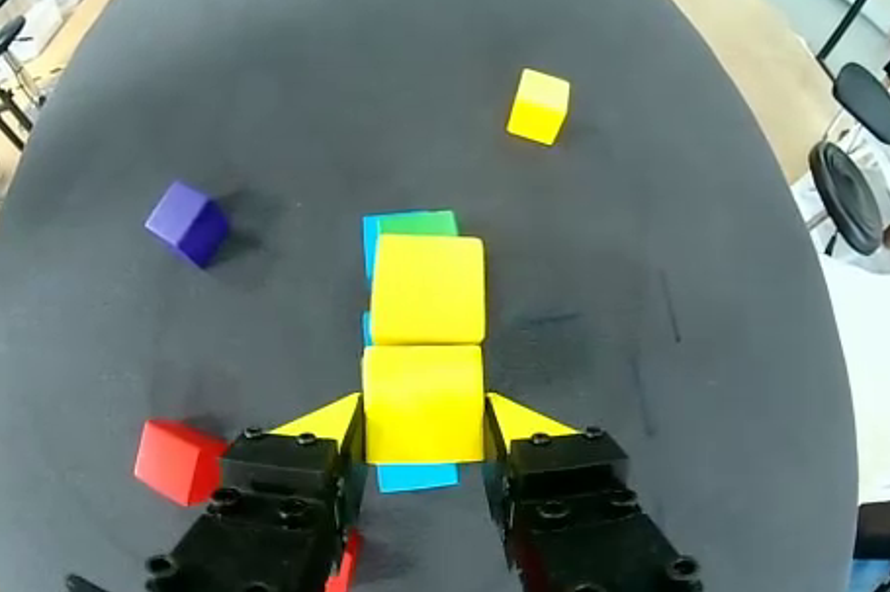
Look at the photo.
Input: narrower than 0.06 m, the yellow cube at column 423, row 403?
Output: yes
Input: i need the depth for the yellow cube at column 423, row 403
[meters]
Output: 0.09
